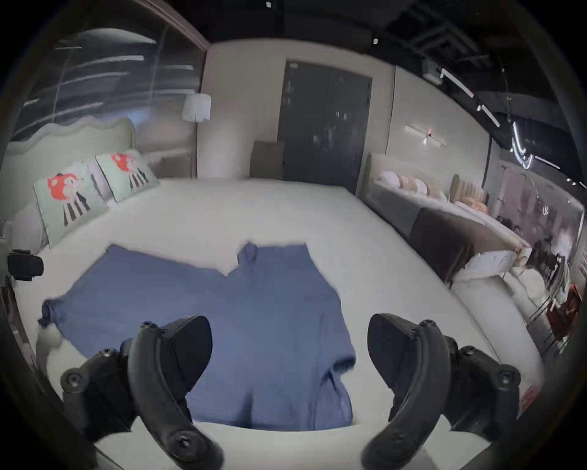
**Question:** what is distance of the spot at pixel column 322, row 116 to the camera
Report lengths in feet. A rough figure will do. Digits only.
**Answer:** 8

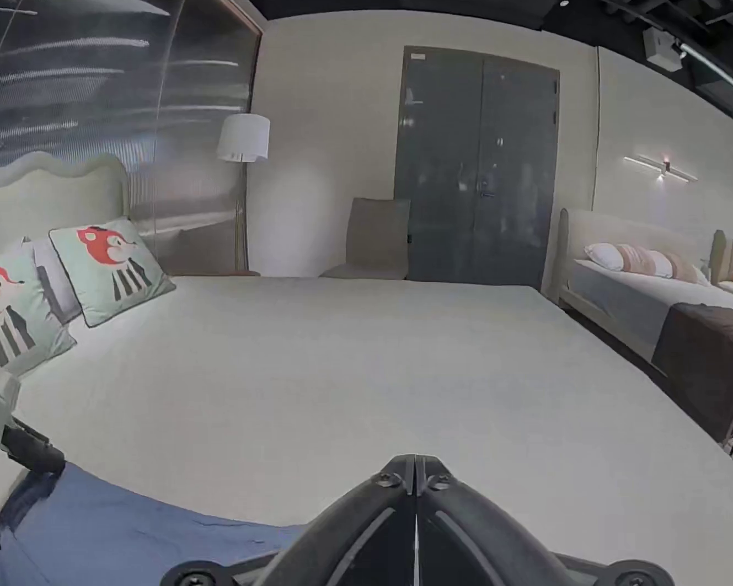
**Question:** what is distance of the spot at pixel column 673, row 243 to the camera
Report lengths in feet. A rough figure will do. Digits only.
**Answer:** 7

